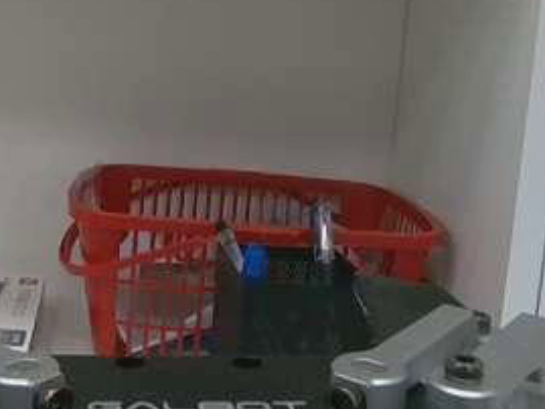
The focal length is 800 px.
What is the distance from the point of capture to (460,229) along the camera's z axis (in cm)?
54.1

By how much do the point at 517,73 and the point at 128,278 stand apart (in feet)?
0.850

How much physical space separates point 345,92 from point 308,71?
3.5cm

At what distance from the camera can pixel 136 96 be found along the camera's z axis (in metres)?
0.655

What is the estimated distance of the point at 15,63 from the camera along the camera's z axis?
2.082ft

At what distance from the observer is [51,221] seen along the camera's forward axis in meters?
0.668

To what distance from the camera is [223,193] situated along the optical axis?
26.52 inches

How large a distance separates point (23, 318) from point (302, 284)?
0.232 meters

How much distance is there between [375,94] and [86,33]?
24.7cm

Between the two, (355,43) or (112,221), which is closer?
(112,221)

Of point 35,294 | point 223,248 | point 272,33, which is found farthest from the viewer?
point 272,33

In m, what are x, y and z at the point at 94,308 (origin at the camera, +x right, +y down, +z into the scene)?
(-0.117, 0.069, 0.521)

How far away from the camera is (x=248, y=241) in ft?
1.610

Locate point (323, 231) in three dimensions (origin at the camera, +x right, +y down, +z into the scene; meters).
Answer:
(0.028, 0.015, 0.483)

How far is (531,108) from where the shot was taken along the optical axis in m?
0.449

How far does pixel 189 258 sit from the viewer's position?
49.9 centimetres

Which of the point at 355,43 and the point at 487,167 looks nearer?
the point at 487,167

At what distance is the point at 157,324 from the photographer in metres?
0.522

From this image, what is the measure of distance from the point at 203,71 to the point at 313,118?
0.100 metres

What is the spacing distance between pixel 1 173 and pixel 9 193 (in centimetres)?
1.9

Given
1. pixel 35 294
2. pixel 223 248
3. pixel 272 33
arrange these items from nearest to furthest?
pixel 223 248
pixel 35 294
pixel 272 33

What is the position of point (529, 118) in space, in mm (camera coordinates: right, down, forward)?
(135, -47, 451)

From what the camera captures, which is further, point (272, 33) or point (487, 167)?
point (272, 33)
